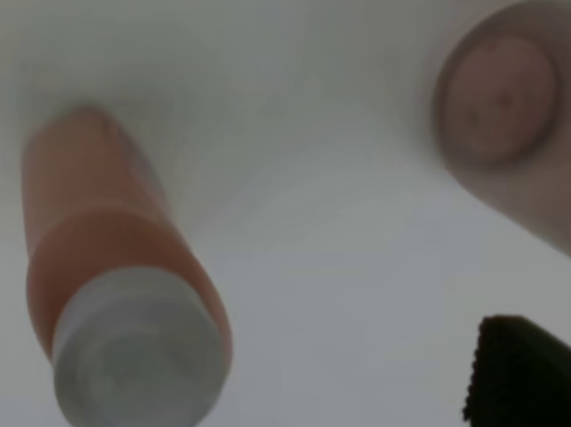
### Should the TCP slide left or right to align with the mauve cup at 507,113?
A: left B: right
B

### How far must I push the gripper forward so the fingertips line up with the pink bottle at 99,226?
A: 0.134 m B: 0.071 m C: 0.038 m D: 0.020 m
D

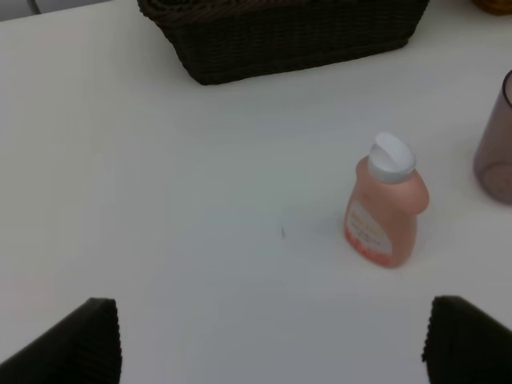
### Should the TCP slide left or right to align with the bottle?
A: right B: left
A

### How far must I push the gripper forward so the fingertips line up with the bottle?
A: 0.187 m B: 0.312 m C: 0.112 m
A

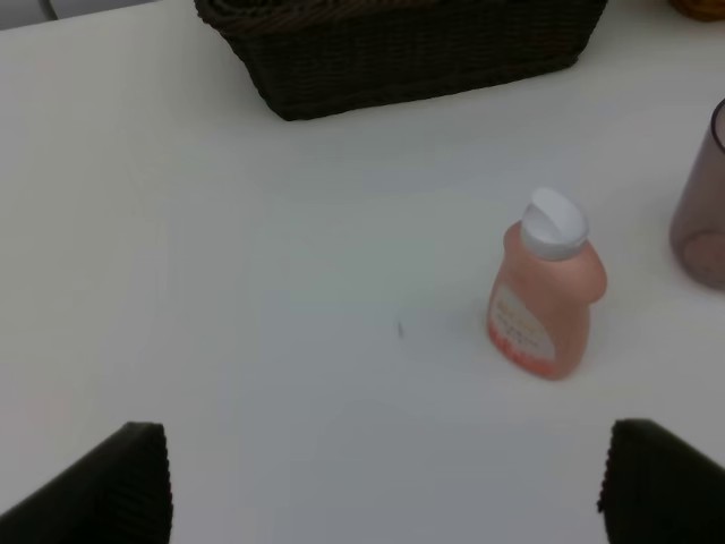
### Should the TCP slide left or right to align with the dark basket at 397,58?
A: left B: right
B

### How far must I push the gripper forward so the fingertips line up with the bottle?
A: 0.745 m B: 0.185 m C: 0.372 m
B

